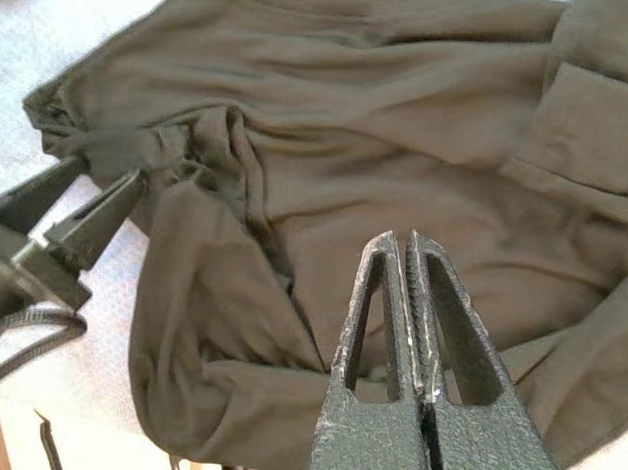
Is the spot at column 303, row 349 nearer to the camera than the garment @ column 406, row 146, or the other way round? The garment @ column 406, row 146
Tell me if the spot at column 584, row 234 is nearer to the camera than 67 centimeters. Yes
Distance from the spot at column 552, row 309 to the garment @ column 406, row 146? 13.3 centimeters
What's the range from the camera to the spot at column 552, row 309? 28.4 centimeters
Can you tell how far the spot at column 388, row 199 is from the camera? 30.9 centimeters
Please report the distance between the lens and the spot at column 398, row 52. 28.2 centimeters
